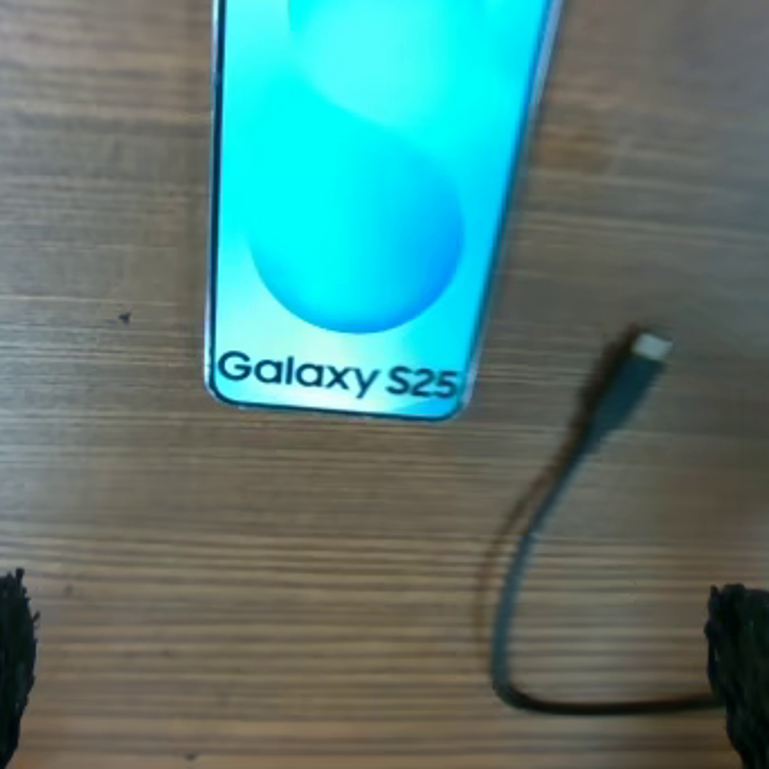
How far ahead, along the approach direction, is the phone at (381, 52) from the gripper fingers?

9.6 cm

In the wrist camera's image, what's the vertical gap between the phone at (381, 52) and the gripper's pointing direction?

6.4 cm up

